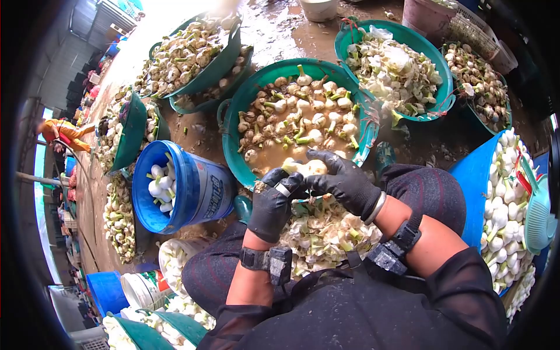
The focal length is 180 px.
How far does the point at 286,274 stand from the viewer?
0.264 m

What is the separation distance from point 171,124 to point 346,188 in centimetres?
124.1

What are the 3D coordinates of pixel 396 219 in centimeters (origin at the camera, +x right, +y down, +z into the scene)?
(15.3, 6.5, 21.8)

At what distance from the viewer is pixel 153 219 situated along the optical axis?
1.731ft

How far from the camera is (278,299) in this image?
348 millimetres

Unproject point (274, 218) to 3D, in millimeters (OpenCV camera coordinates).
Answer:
(-25, 72, 287)

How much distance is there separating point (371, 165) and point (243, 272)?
2.031 ft

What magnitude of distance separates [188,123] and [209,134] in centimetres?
23.7

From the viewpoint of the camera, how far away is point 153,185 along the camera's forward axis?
538mm

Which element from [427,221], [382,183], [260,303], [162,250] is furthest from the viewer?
[162,250]

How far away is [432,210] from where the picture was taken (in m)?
0.221

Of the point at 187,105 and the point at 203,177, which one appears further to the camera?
the point at 187,105

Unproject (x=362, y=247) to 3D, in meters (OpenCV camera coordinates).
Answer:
(0.241, 0.241, 0.524)

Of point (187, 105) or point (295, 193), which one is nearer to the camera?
point (295, 193)

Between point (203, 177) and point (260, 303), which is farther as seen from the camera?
point (203, 177)

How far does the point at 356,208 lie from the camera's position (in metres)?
0.252

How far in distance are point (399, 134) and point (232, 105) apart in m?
0.726

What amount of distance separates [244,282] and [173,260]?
531mm

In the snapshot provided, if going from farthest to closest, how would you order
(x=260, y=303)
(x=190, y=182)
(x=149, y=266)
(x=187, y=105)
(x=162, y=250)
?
(x=149, y=266)
(x=187, y=105)
(x=162, y=250)
(x=190, y=182)
(x=260, y=303)

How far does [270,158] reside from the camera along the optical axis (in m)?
0.673

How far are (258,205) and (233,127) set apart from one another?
49.8 cm

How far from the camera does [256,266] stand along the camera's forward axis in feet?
0.895

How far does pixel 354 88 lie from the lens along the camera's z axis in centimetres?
58.4
